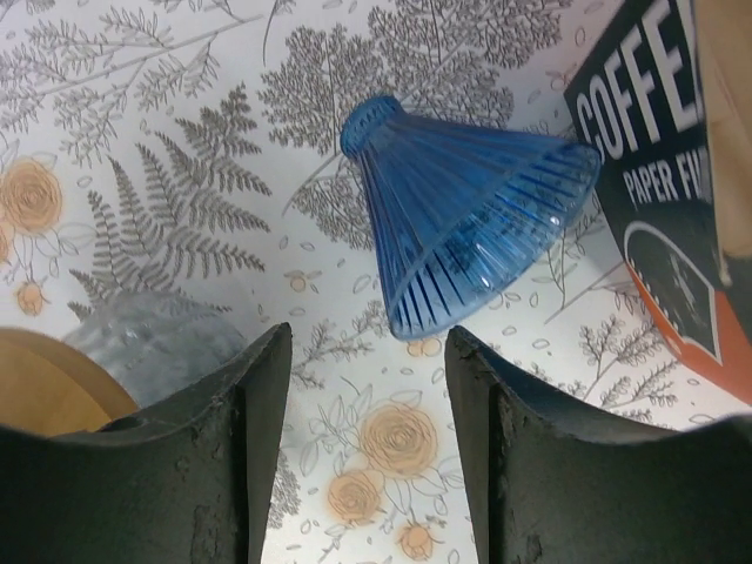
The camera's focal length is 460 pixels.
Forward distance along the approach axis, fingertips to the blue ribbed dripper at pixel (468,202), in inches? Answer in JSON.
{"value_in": 0.7}
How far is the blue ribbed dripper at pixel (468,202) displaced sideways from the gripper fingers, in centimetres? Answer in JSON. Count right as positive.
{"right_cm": 2.9}
